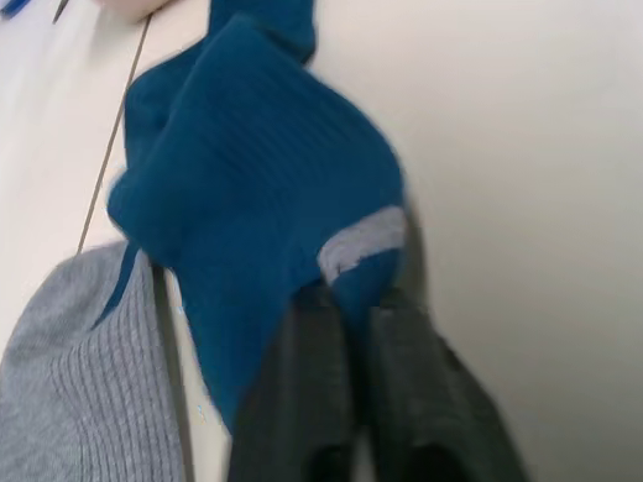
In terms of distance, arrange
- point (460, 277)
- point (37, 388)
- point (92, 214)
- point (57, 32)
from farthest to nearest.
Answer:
point (57, 32)
point (92, 214)
point (37, 388)
point (460, 277)

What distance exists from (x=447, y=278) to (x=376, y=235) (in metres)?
0.021

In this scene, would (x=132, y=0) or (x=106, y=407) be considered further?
(x=132, y=0)

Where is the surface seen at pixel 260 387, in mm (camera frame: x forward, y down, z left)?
(66, 20, 8)

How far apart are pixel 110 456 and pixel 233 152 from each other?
8.2cm

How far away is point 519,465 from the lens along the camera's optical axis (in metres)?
0.064

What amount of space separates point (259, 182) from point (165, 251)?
0.034m

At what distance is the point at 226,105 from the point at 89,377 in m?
0.083

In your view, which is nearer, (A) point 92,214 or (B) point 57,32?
(A) point 92,214

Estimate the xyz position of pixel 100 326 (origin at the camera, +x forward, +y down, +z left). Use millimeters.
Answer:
(141, 25, 65)

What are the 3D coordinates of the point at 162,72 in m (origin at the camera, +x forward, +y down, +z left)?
(0.193, -0.068, 0.064)

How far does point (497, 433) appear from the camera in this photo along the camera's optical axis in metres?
0.065

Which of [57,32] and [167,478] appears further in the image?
[57,32]

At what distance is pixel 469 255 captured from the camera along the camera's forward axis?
106mm

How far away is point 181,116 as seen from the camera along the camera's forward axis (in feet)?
0.406

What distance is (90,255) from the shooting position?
0.191 metres

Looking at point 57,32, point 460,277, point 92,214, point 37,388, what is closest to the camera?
point 460,277

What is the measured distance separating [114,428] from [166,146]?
7.4cm

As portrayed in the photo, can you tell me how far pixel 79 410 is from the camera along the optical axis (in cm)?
12.9

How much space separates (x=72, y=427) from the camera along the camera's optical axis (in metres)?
0.129

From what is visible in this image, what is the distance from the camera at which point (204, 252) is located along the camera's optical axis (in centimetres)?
12.6

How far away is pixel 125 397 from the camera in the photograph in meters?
0.124
